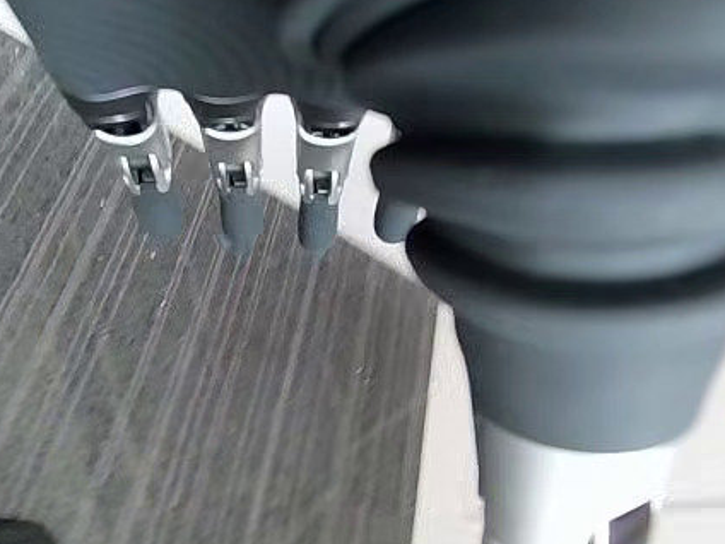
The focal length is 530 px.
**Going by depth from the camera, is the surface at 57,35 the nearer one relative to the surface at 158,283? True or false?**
True

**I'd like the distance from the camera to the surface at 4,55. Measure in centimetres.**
68.5 cm

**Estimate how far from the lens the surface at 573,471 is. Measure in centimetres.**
5.5 cm

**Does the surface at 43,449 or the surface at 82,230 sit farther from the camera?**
The surface at 82,230

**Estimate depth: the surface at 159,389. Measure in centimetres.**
60.9 cm

